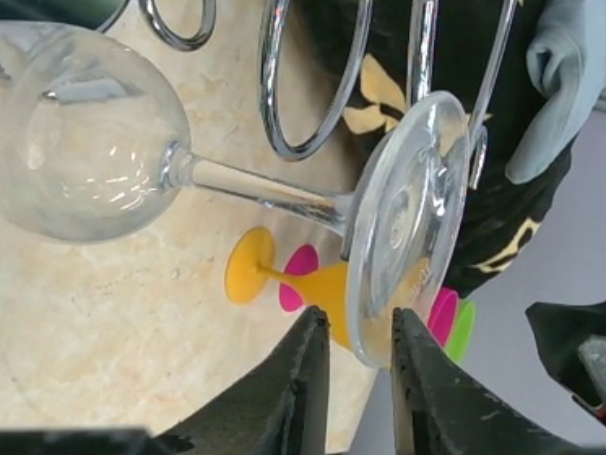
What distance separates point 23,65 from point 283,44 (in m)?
0.385

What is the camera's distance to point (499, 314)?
1.030 m

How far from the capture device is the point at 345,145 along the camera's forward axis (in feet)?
2.252

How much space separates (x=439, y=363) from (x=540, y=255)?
1002mm

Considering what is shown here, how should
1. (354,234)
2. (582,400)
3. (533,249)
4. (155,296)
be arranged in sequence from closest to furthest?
(354,234)
(582,400)
(155,296)
(533,249)

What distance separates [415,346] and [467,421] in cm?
3.3

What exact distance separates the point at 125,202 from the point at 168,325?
33.5 cm

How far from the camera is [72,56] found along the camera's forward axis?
188 millimetres

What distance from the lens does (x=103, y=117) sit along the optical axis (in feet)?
0.612

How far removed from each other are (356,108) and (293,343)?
46.1cm

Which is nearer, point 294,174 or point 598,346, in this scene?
point 598,346

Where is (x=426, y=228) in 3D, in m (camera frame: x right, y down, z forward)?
(0.032, 0.000, 0.160)

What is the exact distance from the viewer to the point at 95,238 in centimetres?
20.5

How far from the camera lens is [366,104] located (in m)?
0.555

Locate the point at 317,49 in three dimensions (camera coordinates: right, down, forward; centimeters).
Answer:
(1.2, -14.2, 51.2)

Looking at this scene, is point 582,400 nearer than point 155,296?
Yes

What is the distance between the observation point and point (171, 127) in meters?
0.202

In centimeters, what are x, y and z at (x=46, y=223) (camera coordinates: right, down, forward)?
(-7.5, -0.1, 19.3)

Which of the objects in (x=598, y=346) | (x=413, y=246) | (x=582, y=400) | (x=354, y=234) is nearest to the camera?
(x=354, y=234)

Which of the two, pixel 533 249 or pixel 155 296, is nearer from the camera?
pixel 155 296

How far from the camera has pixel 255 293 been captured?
618 mm

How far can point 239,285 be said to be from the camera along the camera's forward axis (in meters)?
0.589

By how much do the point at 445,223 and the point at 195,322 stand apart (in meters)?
0.408
